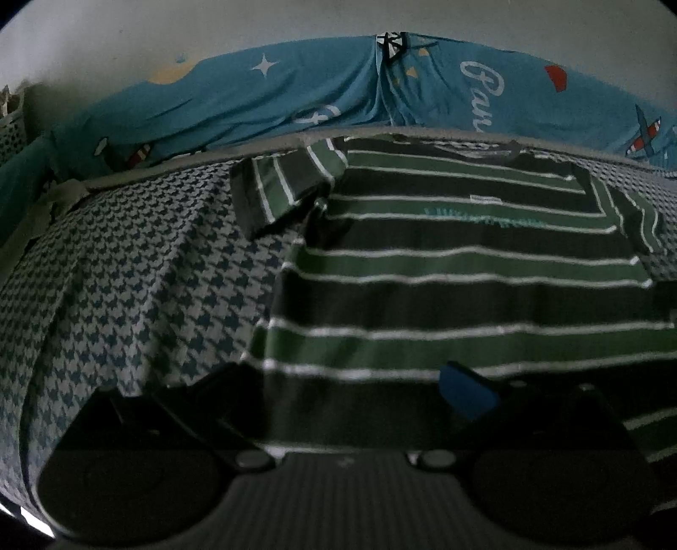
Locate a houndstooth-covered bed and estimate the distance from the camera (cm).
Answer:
(140, 291), 25.7 cm

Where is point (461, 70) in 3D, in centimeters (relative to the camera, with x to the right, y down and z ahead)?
(18.7, -35.8, 39.7)

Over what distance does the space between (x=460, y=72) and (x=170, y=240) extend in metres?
0.490

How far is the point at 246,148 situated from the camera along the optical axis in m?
0.442

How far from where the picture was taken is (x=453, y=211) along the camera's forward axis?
300 mm

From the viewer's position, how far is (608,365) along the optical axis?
0.549 feet

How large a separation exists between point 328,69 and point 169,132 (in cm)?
28.4

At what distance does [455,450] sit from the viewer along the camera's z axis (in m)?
0.063

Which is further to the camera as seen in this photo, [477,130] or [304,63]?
[477,130]

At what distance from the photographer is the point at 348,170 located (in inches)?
13.32

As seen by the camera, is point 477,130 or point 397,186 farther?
point 477,130

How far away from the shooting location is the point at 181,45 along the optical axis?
15.62 inches

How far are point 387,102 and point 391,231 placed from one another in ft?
0.902

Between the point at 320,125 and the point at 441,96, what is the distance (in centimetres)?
20.2

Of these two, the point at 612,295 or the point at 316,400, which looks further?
the point at 612,295

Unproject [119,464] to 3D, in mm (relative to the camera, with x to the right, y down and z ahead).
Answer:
(-50, 38, 48)

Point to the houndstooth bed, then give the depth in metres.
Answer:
(126, 275), 0.278 metres

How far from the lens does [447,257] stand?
255 millimetres

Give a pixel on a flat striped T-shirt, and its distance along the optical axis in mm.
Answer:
[457,270], 242 mm

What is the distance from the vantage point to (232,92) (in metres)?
0.410
